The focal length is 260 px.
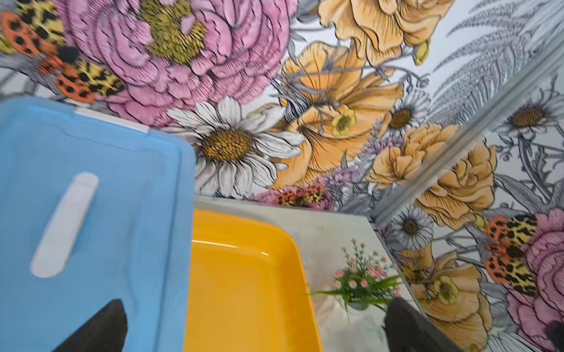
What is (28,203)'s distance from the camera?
234 mm

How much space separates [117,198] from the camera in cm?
28.3

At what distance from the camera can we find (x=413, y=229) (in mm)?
819

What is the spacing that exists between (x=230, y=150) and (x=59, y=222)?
34.3cm

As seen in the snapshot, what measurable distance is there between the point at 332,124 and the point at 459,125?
0.363 m

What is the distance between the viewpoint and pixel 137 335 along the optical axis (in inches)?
8.45

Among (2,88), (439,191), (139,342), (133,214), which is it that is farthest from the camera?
(439,191)

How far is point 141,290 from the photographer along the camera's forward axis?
237 millimetres

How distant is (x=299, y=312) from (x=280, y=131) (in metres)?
0.320

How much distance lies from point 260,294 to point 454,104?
592mm

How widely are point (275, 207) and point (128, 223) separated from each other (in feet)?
1.473

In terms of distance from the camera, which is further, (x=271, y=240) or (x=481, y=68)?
(x=481, y=68)

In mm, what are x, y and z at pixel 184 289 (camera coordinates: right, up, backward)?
(-97, -104, -256)

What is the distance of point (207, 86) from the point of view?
0.439m

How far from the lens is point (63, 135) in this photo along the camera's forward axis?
300mm

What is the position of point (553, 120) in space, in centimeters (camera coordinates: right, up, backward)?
(56.4, 11.1, -60.2)

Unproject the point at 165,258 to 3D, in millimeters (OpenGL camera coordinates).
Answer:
(-122, -80, -267)

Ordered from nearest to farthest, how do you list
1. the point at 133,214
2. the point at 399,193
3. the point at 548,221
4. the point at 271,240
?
1. the point at 133,214
2. the point at 271,240
3. the point at 548,221
4. the point at 399,193

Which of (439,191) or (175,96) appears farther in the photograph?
(439,191)

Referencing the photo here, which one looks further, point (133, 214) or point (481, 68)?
point (481, 68)

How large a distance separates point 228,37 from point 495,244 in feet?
2.347

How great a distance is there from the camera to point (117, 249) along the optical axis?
24.8 cm

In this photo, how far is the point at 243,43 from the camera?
0.410 metres
